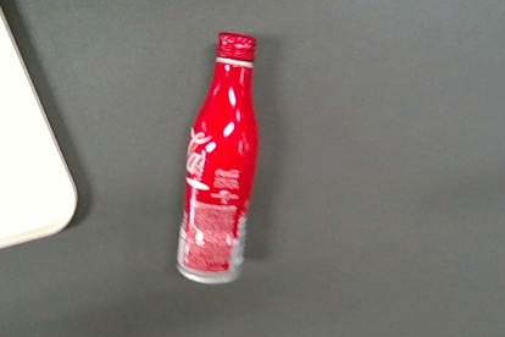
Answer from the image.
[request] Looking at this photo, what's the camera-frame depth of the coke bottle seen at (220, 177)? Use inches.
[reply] 13.2 inches
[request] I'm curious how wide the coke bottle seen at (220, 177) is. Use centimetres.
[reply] 5.1 centimetres
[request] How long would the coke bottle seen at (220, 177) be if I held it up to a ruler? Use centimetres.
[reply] 18.4 centimetres
